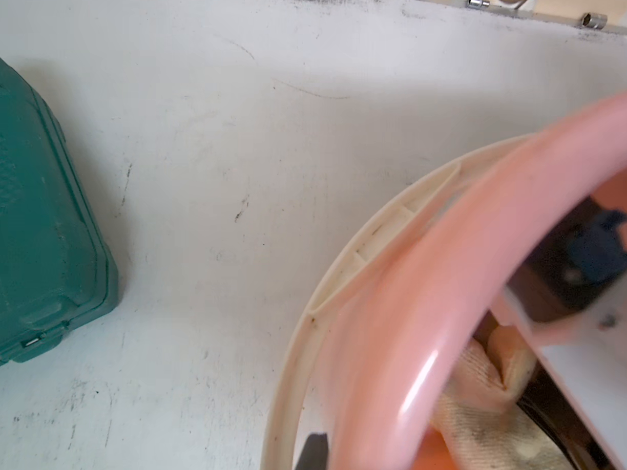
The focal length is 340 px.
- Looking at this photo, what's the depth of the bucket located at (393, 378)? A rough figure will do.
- Approx. 6cm
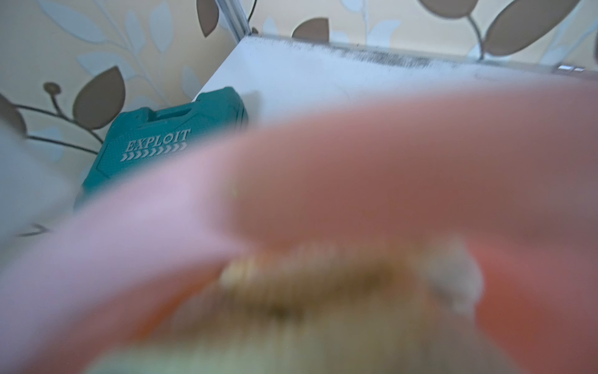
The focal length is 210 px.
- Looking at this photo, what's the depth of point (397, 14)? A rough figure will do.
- Approx. 33cm
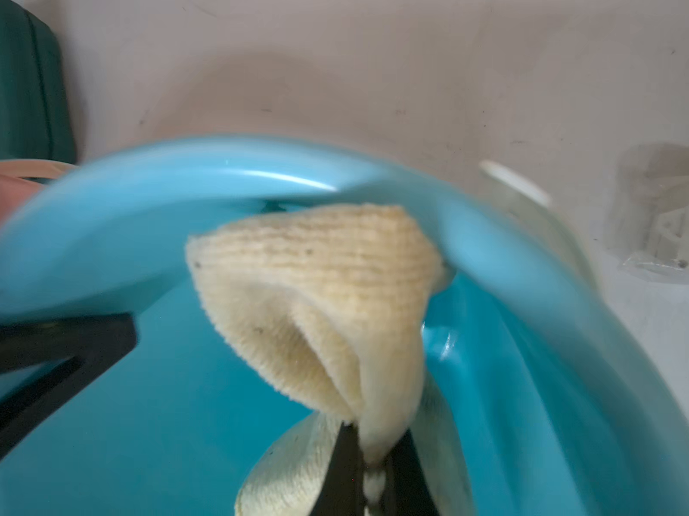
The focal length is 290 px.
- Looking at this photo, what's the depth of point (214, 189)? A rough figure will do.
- Approx. 7cm
